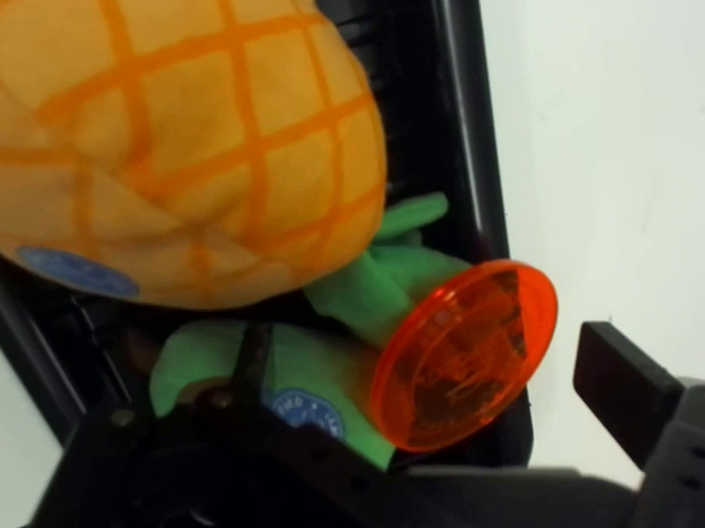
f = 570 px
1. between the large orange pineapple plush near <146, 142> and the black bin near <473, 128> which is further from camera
black bin
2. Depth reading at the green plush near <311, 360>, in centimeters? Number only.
16.8
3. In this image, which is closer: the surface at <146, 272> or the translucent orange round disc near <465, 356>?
surface at <146, 272>
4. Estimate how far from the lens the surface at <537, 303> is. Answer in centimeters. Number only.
17.6
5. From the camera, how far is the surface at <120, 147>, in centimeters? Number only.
8.1
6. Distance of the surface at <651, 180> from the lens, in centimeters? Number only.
22.5
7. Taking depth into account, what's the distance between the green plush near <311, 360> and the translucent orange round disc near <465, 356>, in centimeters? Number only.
4.5
